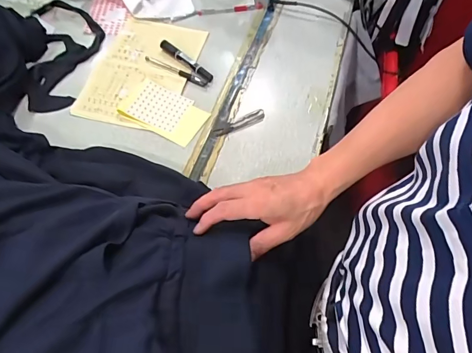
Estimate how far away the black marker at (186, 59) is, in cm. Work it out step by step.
Edge pixels: (160, 42), (213, 79)
Real span parallel to the image plane: about 13.0 cm
Apparent span = sqrt((213 - 160)^2 + (79 - 42)^2) = 65 px
Focal length: about 370 px
Distance from the camera = focal length * real span / apparent span = 370 * 13.0 / 65 = 74.0 cm
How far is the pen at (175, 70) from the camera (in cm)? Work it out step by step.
Edge pixels: (145, 56), (207, 85)
Real span parallel to the image plane: about 13.7 cm
Apparent span = sqrt((207 - 145)^2 + (85 - 56)^2) = 68 px
Distance from the camera = focal length * real span / apparent span = 370 * 13.7 / 68 = 74.5 cm
